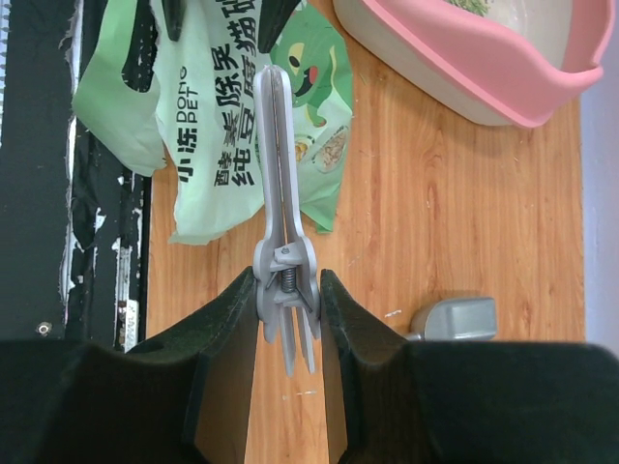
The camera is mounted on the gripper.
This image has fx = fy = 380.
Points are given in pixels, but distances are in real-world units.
d(the spot at (x=61, y=164), the spot at (x=396, y=340)): 14.3 inches
the spot at (x=396, y=340) z distance from camera: 3.1 inches
the spot at (x=61, y=164) camera distance: 13.3 inches
the spot at (x=24, y=53) range from camera: 13.0 inches
true distance the spot at (x=71, y=164) to the spot at (x=600, y=20): 25.3 inches
deeper of the spot at (x=338, y=147) and the spot at (x=504, y=190): the spot at (x=504, y=190)
distance camera to the spot at (x=600, y=20): 18.9 inches
distance camera to the spot at (x=71, y=164): 13.5 inches
